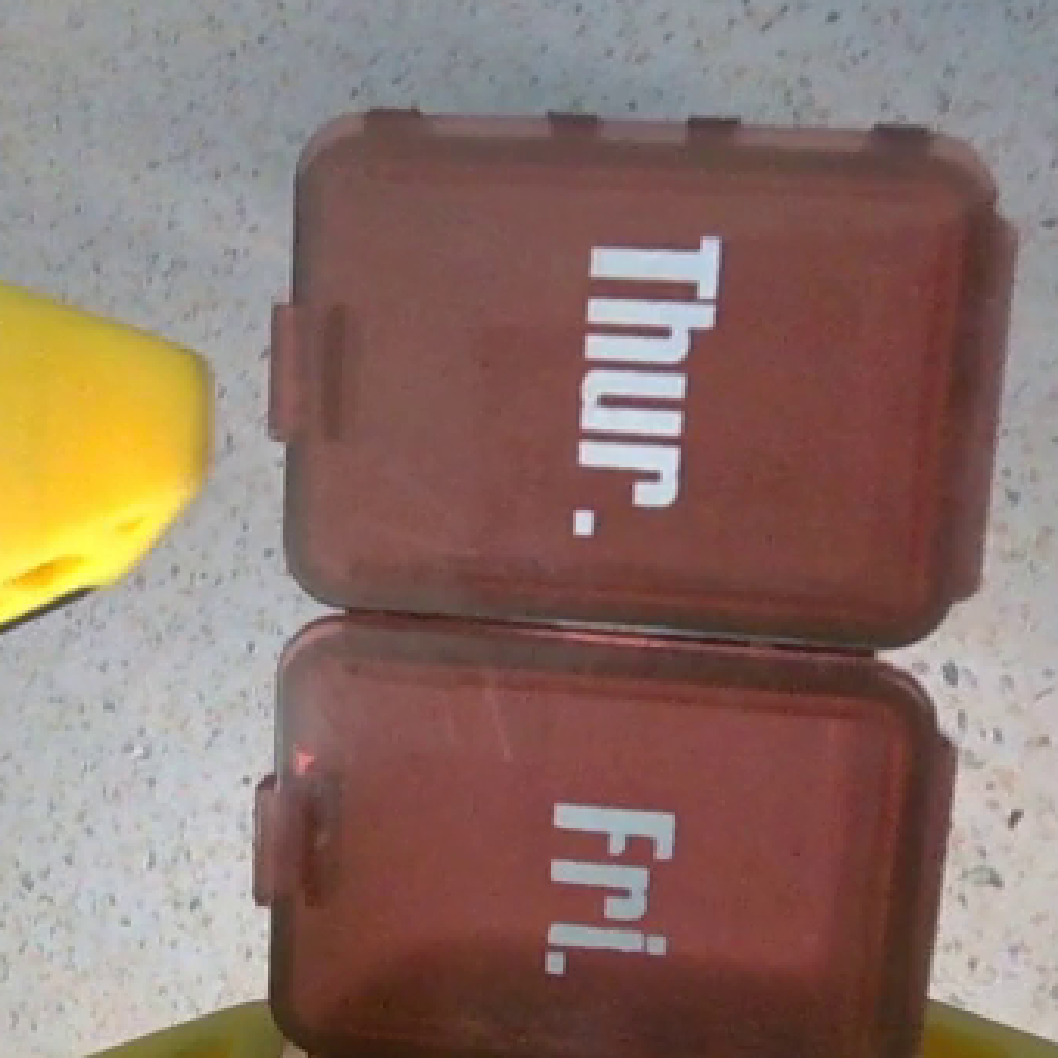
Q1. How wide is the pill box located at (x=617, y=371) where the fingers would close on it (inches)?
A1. Close to 1.1 in.

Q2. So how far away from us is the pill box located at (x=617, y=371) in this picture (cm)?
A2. I'd estimate 6.7 cm.

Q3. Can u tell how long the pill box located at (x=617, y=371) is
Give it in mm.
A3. Around 40 mm, longest side.

